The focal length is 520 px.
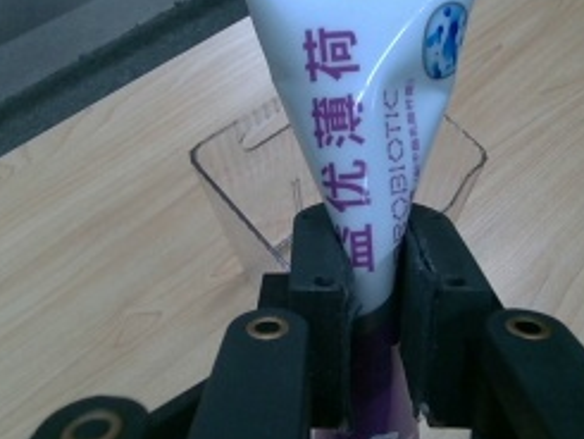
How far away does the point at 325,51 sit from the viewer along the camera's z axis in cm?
7.5

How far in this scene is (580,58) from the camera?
16.41 inches

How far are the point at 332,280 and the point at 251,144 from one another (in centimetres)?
18.7

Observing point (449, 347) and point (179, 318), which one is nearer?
point (449, 347)

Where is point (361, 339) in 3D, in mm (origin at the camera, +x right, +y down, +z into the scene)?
(13, 22, 95)

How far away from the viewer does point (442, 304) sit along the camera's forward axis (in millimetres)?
76

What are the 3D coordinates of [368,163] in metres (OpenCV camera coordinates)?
(0.012, -0.009, 0.082)

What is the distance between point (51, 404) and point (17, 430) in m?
0.020

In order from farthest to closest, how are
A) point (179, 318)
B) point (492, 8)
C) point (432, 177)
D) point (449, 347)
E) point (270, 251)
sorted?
point (492, 8), point (179, 318), point (432, 177), point (270, 251), point (449, 347)

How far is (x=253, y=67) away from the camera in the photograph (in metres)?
0.430

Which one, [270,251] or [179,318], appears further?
[179,318]

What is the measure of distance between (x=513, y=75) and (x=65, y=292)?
0.369m

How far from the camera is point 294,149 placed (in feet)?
0.933

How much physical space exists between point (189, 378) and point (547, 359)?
25.7cm

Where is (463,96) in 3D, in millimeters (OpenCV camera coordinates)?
(135, -97, 399)

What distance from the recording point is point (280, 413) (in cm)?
5.7

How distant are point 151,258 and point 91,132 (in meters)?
0.128

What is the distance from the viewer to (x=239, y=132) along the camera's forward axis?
0.815ft

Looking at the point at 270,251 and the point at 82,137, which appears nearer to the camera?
the point at 270,251

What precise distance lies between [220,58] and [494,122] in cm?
22.9

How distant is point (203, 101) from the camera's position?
16.18 inches

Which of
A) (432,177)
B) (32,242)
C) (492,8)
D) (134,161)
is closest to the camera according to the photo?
(432,177)

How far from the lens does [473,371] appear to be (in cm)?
7.8
